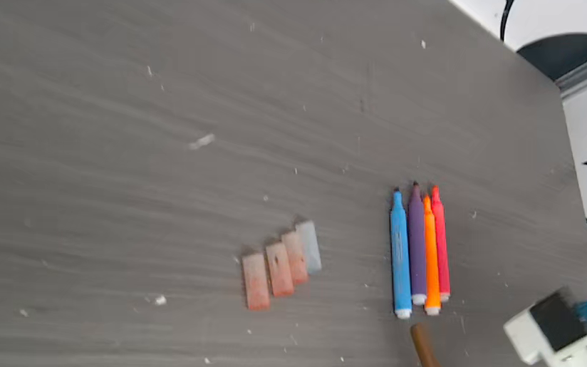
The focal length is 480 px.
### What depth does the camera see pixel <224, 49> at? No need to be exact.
Close to 42 centimetres.

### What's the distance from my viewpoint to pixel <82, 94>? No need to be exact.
About 34 centimetres.

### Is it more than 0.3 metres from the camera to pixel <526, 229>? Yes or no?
yes

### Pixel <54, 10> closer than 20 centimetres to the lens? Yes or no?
no

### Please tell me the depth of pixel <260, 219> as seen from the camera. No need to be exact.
Pixel <260, 219> sits about 38 centimetres away.

